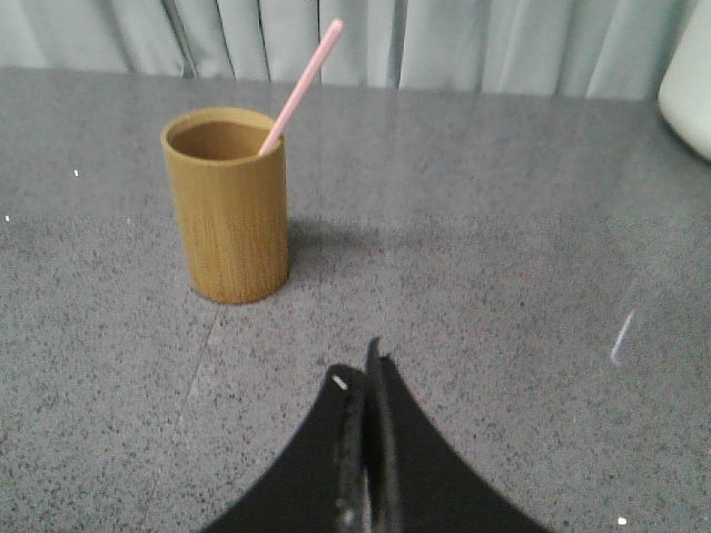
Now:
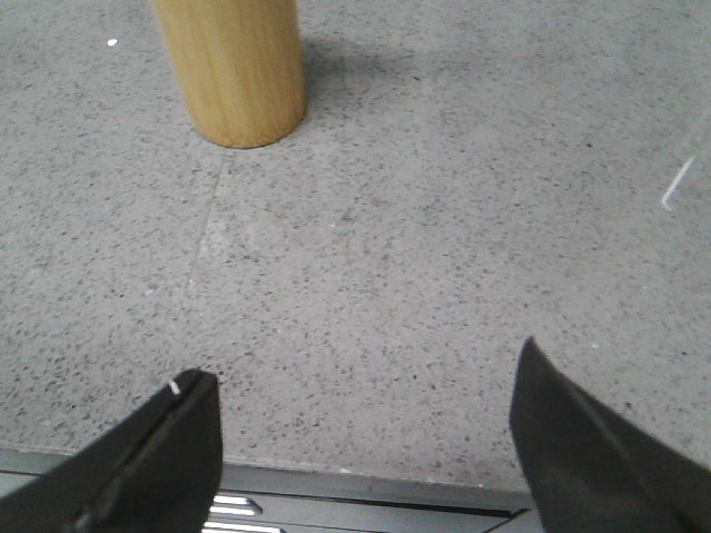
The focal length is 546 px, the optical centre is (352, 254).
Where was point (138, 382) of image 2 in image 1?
[127, 510]
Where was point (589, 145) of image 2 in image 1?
[522, 304]
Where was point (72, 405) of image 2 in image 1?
[64, 532]
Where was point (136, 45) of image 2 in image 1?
[148, 223]
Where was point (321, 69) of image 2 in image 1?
[302, 242]
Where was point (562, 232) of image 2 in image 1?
[504, 374]
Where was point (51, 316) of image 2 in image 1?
[52, 450]
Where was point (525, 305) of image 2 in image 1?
[474, 436]
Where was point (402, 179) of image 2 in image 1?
[368, 330]
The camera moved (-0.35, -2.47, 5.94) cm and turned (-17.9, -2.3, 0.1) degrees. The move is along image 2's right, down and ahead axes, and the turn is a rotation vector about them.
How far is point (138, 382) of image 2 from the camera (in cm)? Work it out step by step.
Same point in image 1: (127, 510)
Lens distortion: small
Corrected for the turn = (127, 510) rotated by (17.9, 2.3, -0.1) degrees = (171, 321)
Disparity in y = 321 - 382 = -61 px
Pixels from centre = 321 - 254 = 67 px
Depth = (focal length * move down - pixels from centre * move ahead) / disparity = (546 * (-2.47) - 67 * 5.94) / (-61) = (-1348.62 - 397.98) / (-61) = -1746.6 / (-61) = 28.6 cm
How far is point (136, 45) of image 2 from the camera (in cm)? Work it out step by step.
Same point in image 1: (148, 223)
Lens distortion: small
Corrected for the turn = (148, 223) rotated by (17.9, 2.3, -0.1) degrees = (159, 45)
Disparity in x = 159 - 136 = 23 px
Pixels from centre = 159 - 352 = -193 px
Depth = (focal length * move right - pixels from centre * move ahead) / disparity = (546 * (-0.35) - (-193) * 5.94) / 23 = (-191.1 - (-1146.42)) / 23 = 955.32 / 23 = 41.5 cm
